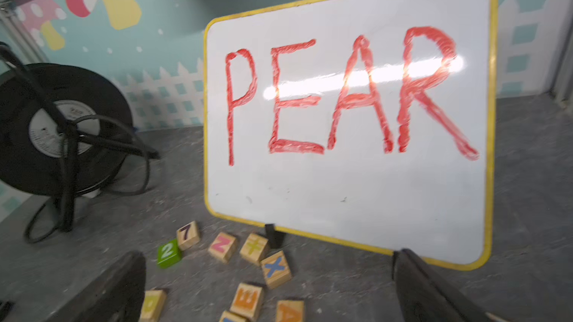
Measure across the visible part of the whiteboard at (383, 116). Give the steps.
Physical span ≈ 34.6 cm
Edge pixels: (205, 112), (494, 119)
Span in pixels = √((494 − 205)² + (119 − 112)²) = 289 px
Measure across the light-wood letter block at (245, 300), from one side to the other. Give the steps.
Physical span ≈ 3.3 cm
Edge pixels: (235, 296), (261, 306)
Span in pixels = √((261 − 235)² + (306 − 296)²) = 28 px
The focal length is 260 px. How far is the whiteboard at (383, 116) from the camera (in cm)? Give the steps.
Depth = focal length × physical span ÷ span in pixels = 260 × 34.6 ÷ 289 = 31.1 cm
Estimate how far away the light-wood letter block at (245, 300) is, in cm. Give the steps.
Depth = focal length × physical span ÷ span in pixels = 260 × 3.3 ÷ 28 = 30.6 cm
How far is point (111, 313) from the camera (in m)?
0.078
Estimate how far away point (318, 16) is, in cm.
31.3
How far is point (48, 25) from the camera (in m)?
0.695
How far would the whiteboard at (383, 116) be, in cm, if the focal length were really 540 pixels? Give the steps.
Depth = focal length × physical span ÷ span in pixels = 540 × 34.6 ÷ 289 = 64.7 cm
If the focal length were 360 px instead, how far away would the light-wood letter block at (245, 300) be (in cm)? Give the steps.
Depth = focal length × physical span ÷ span in pixels = 360 × 3.3 ÷ 28 = 42.4 cm
